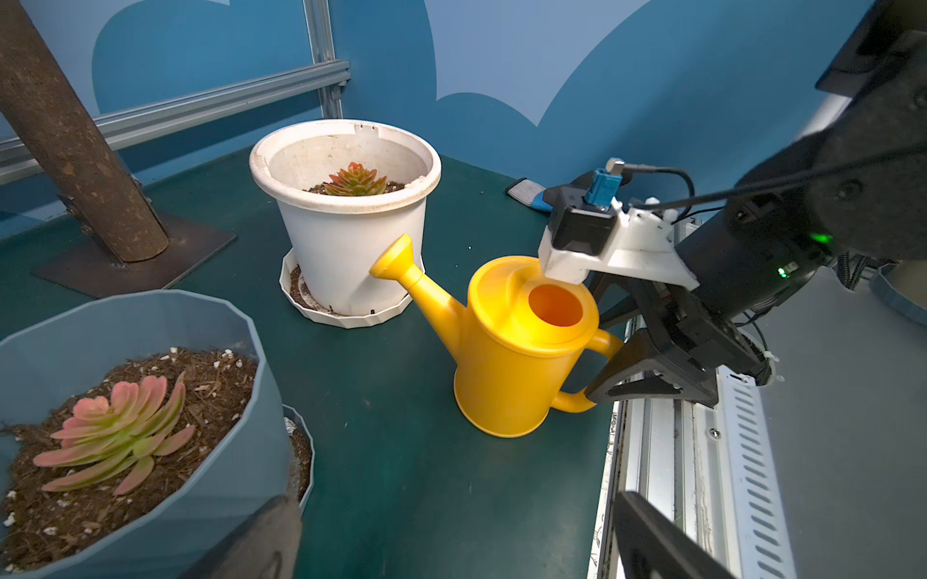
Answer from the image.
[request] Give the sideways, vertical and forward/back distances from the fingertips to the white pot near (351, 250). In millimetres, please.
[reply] Left 93 mm, up 7 mm and forward 216 mm.
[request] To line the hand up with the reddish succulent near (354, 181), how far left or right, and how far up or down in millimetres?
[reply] Left 97 mm and up 55 mm.
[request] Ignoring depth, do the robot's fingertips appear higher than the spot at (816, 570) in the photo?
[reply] Yes.
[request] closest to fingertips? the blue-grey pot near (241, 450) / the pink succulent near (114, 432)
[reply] The blue-grey pot.
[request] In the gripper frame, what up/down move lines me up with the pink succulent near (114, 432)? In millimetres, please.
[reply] Down 34 mm.
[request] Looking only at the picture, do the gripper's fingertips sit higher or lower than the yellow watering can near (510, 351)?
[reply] Lower.
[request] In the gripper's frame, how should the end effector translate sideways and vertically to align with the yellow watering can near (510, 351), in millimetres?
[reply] Right 35 mm and down 31 mm.
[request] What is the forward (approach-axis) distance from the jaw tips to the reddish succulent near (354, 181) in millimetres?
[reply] 262 mm.
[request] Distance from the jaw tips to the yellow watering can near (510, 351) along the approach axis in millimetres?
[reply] 121 mm.
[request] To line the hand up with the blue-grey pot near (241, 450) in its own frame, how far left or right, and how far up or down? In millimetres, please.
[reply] Left 100 mm and down 32 mm.
